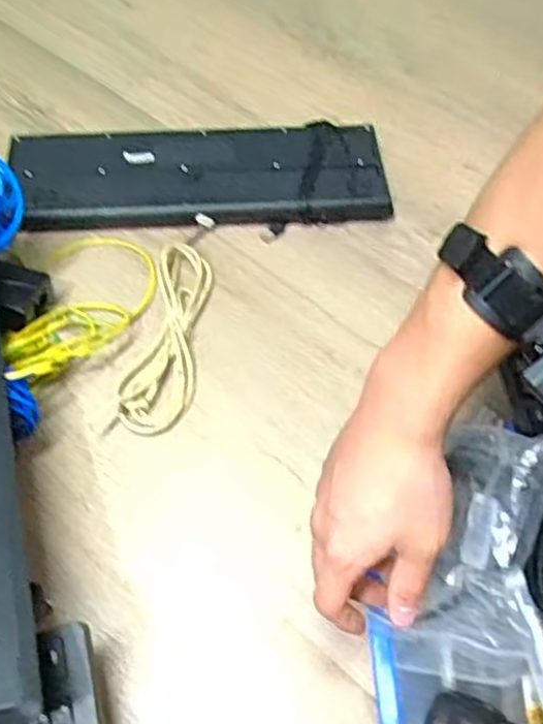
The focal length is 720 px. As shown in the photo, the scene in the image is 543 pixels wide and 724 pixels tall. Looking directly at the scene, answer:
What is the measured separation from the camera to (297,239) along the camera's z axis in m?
0.81

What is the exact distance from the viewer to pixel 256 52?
0.95 m

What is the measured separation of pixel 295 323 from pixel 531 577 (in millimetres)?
357

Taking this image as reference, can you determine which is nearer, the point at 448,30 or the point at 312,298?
the point at 312,298

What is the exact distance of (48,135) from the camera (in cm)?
84.6

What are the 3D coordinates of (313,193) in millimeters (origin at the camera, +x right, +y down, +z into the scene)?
(46, -185, 797)

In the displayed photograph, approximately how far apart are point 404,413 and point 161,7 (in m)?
0.83

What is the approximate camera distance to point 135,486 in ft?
2.12

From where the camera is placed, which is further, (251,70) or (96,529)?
(251,70)

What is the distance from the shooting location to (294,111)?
0.91 m

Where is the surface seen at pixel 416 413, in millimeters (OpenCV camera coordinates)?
(77, 27, 389)

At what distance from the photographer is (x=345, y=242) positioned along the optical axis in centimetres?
81.2

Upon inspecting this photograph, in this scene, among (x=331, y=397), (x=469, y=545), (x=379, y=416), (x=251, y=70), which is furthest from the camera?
(x=251, y=70)

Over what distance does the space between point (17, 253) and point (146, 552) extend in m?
0.36

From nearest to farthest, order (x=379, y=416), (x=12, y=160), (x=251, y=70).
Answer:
(x=379, y=416) < (x=12, y=160) < (x=251, y=70)

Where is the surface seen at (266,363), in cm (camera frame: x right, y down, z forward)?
(-0.5, 0.1, 71.9)

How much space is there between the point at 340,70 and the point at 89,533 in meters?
0.68

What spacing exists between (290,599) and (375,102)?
2.052 feet

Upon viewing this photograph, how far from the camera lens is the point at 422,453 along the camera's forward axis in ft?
1.30

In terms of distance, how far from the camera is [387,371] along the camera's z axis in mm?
404

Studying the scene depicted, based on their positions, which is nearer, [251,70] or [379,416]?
[379,416]

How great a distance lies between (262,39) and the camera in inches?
38.15

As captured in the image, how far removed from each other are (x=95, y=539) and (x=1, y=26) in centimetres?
74.7
